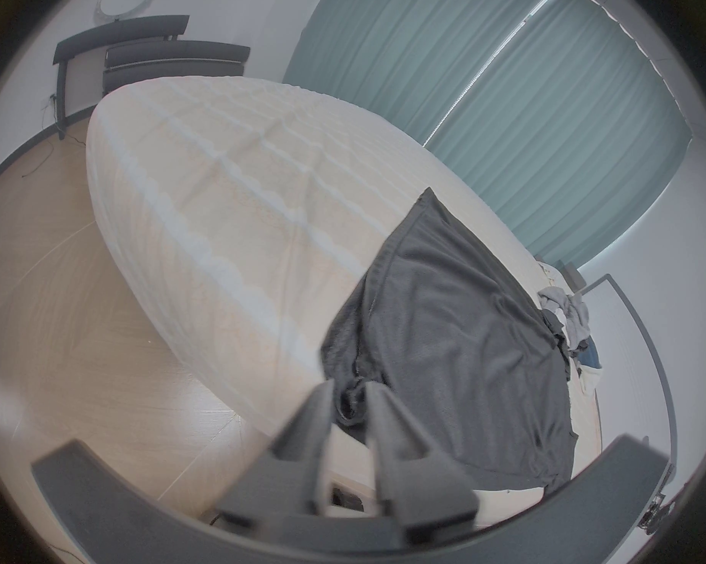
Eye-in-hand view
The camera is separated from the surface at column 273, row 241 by 13.3 cm.
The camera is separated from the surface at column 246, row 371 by 10.1 cm.
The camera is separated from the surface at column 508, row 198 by 124.9 cm.
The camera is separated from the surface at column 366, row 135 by 45.6 cm.
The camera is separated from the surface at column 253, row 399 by 10.7 cm.
